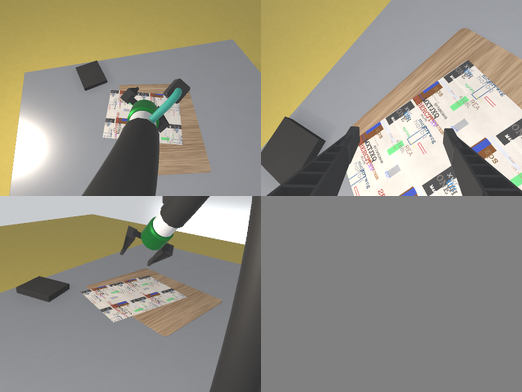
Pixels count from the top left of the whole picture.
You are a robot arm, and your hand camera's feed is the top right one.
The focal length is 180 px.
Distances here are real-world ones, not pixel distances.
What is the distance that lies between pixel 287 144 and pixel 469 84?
37.8 centimetres

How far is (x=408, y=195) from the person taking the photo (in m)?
0.28

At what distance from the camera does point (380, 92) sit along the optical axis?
380 mm

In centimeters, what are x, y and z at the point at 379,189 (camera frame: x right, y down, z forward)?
(-1.9, 14.8, 30.0)

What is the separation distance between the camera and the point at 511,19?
0.33m

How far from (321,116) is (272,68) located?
78.97 inches

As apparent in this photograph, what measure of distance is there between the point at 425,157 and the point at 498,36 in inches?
9.93

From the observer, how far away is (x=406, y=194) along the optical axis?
280mm

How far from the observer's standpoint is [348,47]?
67.07 inches

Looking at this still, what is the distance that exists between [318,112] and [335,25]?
173.7 centimetres

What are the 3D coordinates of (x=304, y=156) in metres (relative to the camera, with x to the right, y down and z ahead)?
(-0.166, 0.112, 0.365)

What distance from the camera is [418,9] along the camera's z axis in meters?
0.44

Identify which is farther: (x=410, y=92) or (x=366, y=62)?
(x=366, y=62)

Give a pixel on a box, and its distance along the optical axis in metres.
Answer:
(289,150), 0.388 metres

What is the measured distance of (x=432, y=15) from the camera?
0.41 metres

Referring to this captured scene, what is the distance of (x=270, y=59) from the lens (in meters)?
2.16
